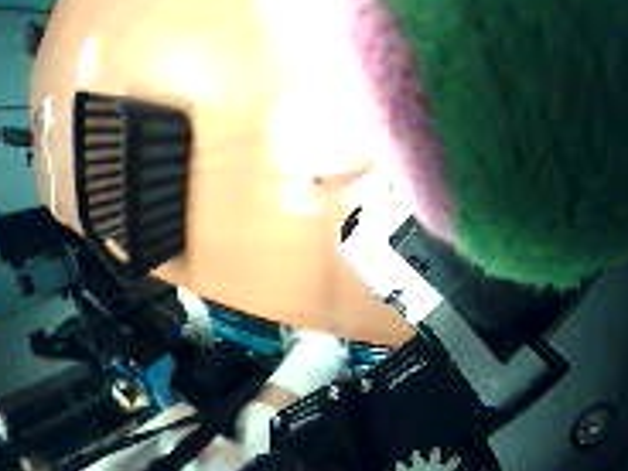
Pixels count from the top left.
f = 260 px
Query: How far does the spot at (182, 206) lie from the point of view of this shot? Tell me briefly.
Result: From where the picture was taken, the spot at (182, 206) is about 18.2 inches away.
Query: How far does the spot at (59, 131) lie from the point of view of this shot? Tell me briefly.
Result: From where the picture was taken, the spot at (59, 131) is about 30.4 inches away.
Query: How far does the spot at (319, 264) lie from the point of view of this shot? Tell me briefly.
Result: From where the picture was taken, the spot at (319, 264) is about 15.1 inches away.
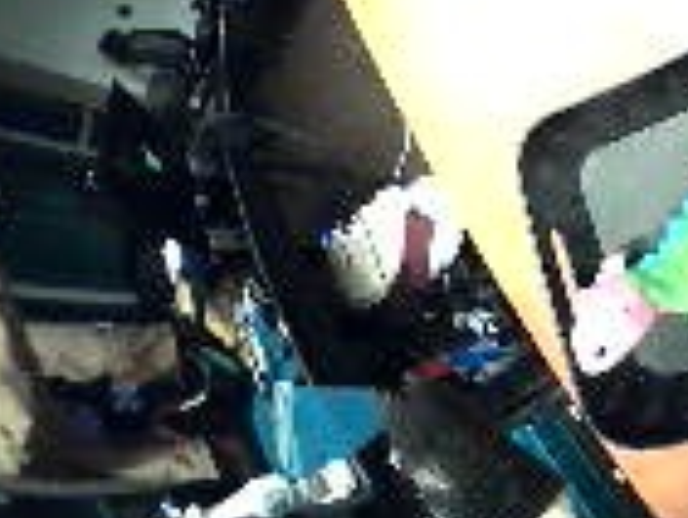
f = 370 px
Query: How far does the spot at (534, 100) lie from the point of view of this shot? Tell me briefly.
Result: From where the picture was taken, the spot at (534, 100) is about 15.3 inches away.
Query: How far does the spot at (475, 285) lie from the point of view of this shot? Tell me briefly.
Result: From where the picture was taken, the spot at (475, 285) is about 41.1 inches away.
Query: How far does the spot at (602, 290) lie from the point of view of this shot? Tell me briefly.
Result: From where the picture was taken, the spot at (602, 290) is about 10.3 inches away.
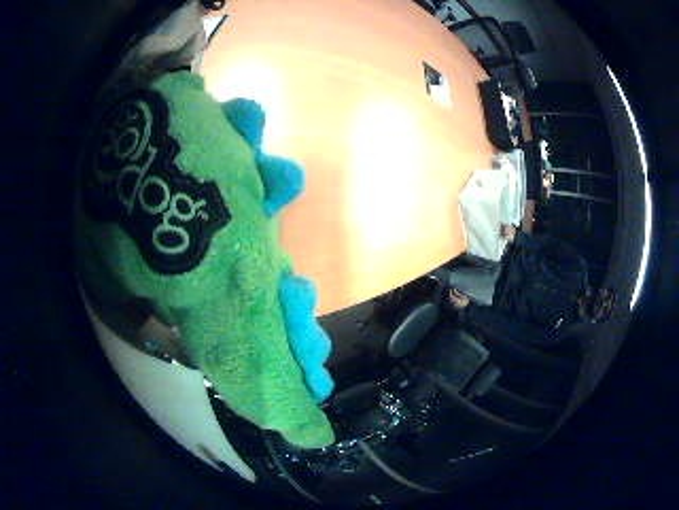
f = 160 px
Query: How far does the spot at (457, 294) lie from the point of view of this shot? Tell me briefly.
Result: From where the picture was taken, the spot at (457, 294) is about 28.5 inches away.
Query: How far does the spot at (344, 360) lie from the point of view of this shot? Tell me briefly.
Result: From where the picture was taken, the spot at (344, 360) is about 54.4 inches away.
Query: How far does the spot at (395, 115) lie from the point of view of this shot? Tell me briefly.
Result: From where the picture was taken, the spot at (395, 115) is about 14.3 inches away.
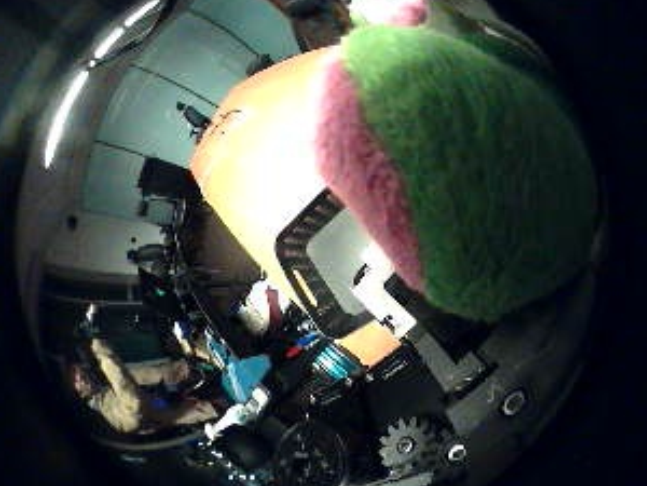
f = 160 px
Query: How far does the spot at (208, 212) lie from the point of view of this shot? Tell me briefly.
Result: From where the picture was taken, the spot at (208, 212) is about 102.8 inches away.
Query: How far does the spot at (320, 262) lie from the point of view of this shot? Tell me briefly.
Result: From where the picture was taken, the spot at (320, 262) is about 19.7 inches away.
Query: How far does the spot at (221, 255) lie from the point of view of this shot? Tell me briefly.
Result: From where the picture was taken, the spot at (221, 255) is about 86.8 inches away.
